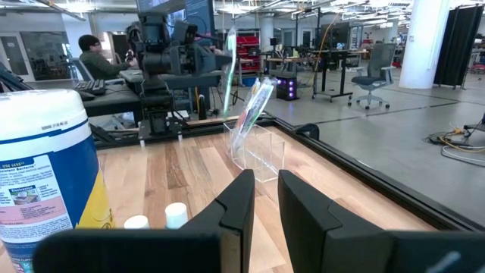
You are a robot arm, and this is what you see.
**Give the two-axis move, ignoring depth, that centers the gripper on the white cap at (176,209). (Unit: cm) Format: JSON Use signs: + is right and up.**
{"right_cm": -8.2, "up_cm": -10.9}

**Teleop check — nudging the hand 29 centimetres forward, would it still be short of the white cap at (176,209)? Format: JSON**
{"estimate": false}

